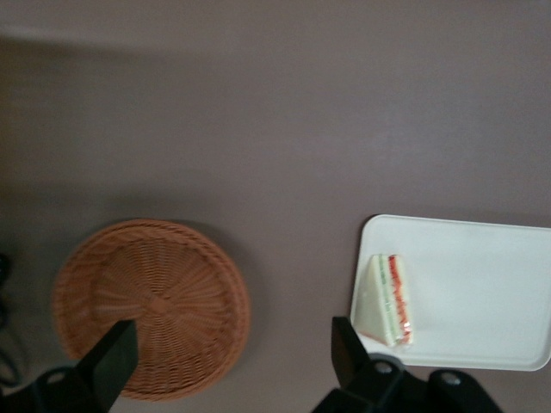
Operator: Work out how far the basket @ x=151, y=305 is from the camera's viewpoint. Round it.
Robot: The camera is 54 centimeters from the basket @ x=151, y=305.
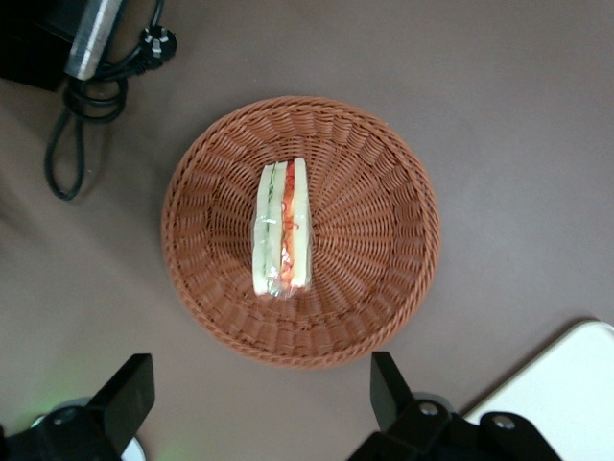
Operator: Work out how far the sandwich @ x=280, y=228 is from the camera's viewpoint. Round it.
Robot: The camera is 35 centimeters from the sandwich @ x=280, y=228.
